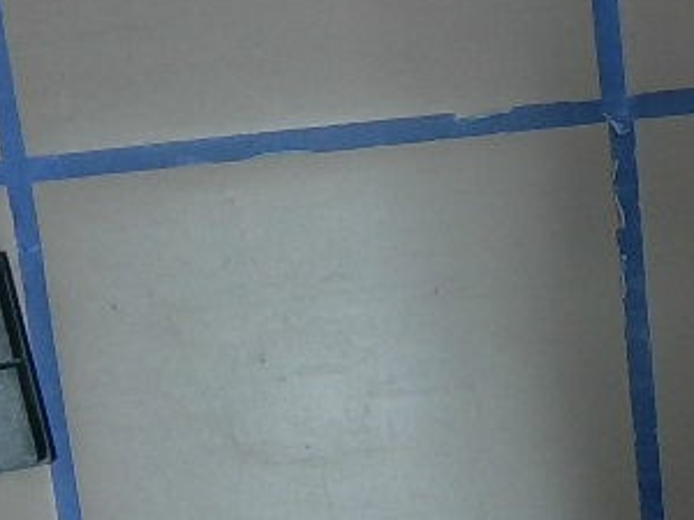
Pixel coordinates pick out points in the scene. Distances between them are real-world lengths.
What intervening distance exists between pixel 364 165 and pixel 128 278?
107 millimetres

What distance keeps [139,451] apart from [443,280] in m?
0.145

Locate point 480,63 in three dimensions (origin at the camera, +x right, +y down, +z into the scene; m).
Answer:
(0.052, -0.077, 0.417)

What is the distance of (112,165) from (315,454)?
14.3 centimetres

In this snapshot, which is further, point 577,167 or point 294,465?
point 294,465

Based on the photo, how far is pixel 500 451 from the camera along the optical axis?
1.426 ft

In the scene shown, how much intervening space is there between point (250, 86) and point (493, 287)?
125 millimetres

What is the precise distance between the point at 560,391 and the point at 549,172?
8.9cm

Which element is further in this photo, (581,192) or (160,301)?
(160,301)

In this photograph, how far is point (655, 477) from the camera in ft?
1.402

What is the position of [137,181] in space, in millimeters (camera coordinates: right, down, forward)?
(-83, -31, 441)

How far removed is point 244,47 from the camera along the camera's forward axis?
1.408 feet

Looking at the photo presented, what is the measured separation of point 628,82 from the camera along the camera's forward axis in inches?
16.14

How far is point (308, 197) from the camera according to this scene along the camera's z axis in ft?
1.419

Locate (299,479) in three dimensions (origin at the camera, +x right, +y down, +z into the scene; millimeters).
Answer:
(-19, 91, 448)

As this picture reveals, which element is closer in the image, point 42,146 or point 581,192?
point 581,192

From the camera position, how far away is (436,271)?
0.429m

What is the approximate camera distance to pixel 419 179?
0.426 m

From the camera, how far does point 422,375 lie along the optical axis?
435mm

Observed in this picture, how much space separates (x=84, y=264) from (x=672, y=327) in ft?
0.783

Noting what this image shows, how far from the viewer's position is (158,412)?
0.452 m
